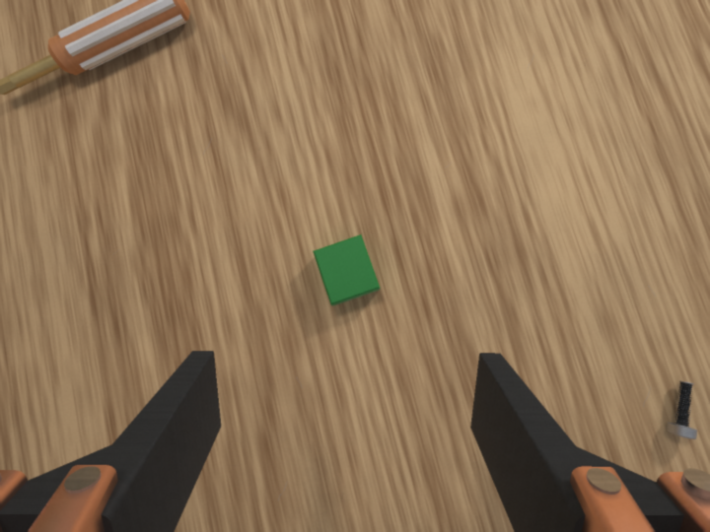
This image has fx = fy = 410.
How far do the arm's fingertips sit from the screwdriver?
23.1 cm

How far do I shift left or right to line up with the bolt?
15.7 cm to the right

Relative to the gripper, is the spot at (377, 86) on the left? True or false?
false

